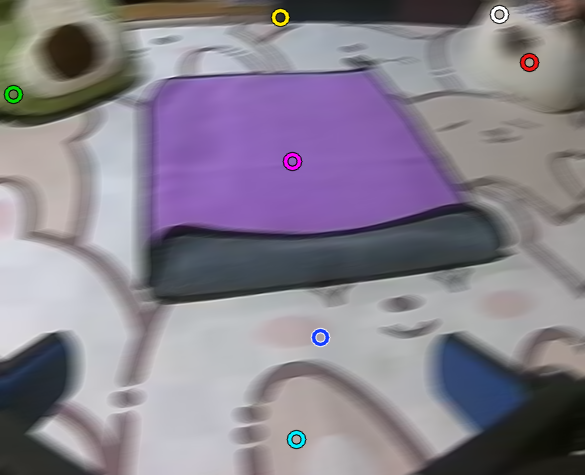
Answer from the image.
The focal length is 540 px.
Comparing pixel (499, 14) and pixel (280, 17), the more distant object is pixel (280, 17).
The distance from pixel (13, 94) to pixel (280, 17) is 101.4 cm.
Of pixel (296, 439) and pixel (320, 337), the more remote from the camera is pixel (320, 337).
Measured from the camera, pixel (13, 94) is 50.3 cm away.
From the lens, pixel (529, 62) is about 62.4 cm away.
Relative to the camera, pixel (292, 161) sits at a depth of 51.4 cm.
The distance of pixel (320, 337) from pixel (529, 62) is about 47.6 cm.
